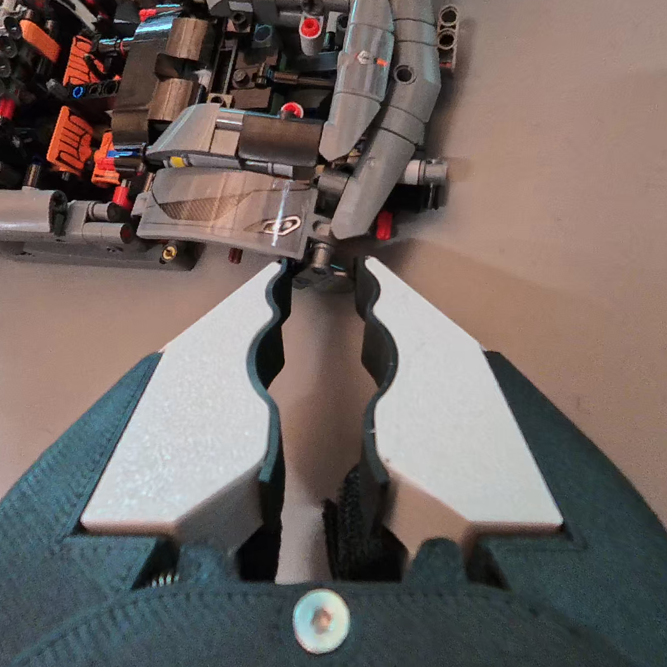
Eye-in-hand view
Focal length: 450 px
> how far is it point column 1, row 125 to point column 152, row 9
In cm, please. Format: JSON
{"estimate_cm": 7.2}
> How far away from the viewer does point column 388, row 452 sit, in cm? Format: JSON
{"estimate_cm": 7.4}
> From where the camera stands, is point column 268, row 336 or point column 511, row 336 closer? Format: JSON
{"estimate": "point column 268, row 336"}
